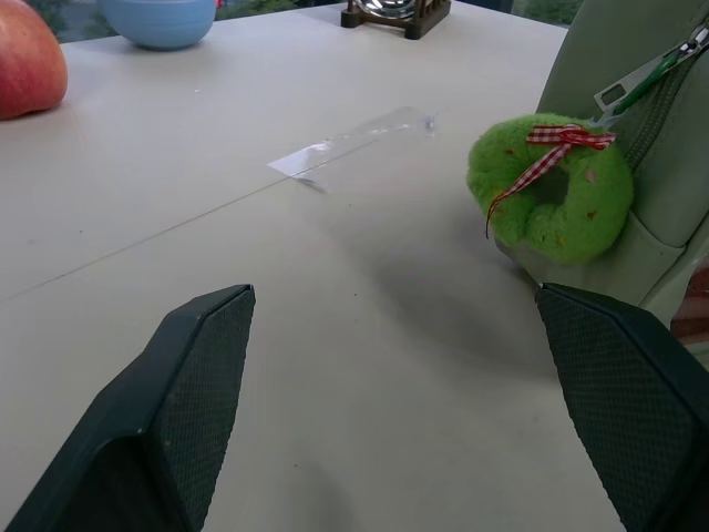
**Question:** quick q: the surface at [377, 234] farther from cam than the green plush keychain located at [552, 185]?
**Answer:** yes

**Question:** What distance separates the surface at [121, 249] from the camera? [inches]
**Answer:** Close to 8.8in.

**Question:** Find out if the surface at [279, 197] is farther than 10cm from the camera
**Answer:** yes

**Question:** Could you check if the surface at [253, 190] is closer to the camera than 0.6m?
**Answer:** yes

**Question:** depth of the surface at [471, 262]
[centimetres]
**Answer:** Maybe 24.2cm.

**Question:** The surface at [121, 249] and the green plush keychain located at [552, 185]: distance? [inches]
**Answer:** Approximately 8.2in.

